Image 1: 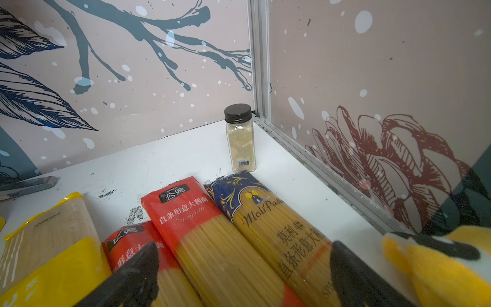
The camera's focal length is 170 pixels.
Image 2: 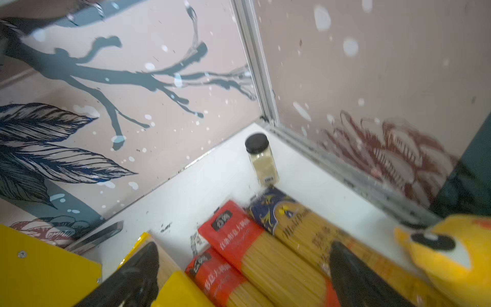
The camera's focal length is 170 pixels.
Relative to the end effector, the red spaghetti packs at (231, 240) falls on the left.
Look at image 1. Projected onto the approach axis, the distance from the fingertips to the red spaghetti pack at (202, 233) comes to 6.8 cm.
